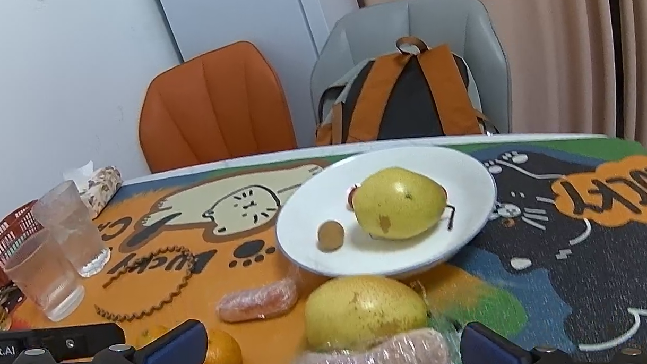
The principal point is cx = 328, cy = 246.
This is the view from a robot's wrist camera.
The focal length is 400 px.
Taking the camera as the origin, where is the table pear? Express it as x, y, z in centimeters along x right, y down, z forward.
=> 2.1, 5.1, 23.7
